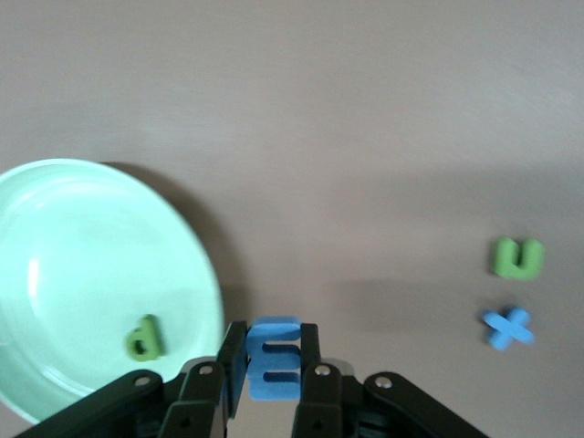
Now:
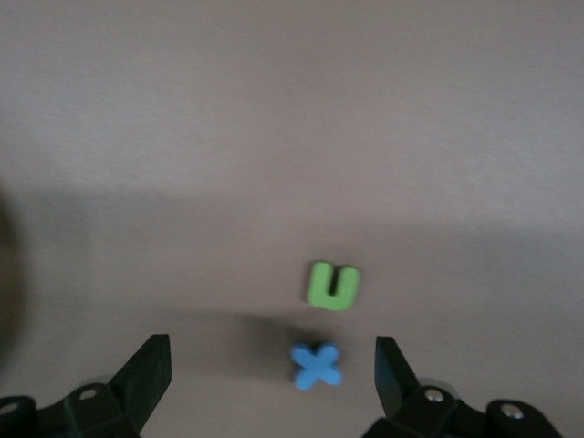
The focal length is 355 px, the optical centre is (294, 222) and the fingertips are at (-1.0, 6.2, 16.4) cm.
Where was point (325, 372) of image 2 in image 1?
[519, 334]
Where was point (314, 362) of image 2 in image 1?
[509, 327]
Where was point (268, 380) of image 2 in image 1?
[466, 345]
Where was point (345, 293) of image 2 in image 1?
[532, 264]
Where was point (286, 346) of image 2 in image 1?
[479, 313]
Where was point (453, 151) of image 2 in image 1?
out of view
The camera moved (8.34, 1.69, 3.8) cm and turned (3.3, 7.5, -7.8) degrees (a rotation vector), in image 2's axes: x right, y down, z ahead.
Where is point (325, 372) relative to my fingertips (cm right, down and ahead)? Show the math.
Same point in image 1: (519, 334)
Lens distortion: small
With the camera's turn undone = (519, 334) rotated by (-3.3, -7.5, 7.8) degrees = (445, 374)
Disparity in x = 445 − 325 = 120 px
Pixels from centre = 445 − 294 = 151 px
Depth = (focal length × move right − pixels from centre × move ahead) ÷ disparity = (355 × 8.34 − 151 × 3.8) ÷ 120 = (2960.7 − 573.8) ÷ 120 = 2386.9 ÷ 120 = 19.9 cm
Right of the camera = (x − centre x) × depth ÷ focal length = (325 − 294) × 19.9 ÷ 355 = 1.7 cm
Down from the camera = (y − centre y) × depth ÷ focal length = (372 − 222) × 19.9 ÷ 355 = 8.4 cm
From the fingertips = (right, down, depth) − fingertips = (1.7, 8.4, 19.9) − (-1.0, 6.2, 16.4) = (2.7, 2.2, 3.5) cm
Is that point where the fingertips would close? no
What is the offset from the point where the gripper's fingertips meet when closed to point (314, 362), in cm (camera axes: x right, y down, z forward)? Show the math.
Same point in image 1: (509, 327)
Lens distortion: small
With the camera's turn undone = (509, 327) rotated by (-3.3, -7.5, 7.8) degrees = (437, 366)
Disparity in x = 437 − 314 = 123 px
Pixels from centre = 437 − 294 = 143 px
Depth = (focal length × move right − pixels from centre × move ahead) ÷ disparity = (355 × 8.34 − 143 × 3.8) ÷ 123 = (2960.7 − 543.4) ÷ 123 = 2417.3 ÷ 123 = 19.7 cm
Right of the camera = (x − centre x) × depth ÷ focal length = (314 − 294) × 19.7 ÷ 355 = 1.1 cm
Down from the camera = (y − centre y) × depth ÷ focal length = (362 − 222) × 19.7 ÷ 355 = 7.8 cm
From the fingertips = (right, down, depth) − fingertips = (1.1, 7.8, 19.7) − (-1.0, 6.2, 16.4) = (2.1, 1.6, 3.3) cm
Is that point where the fingertips would close? no
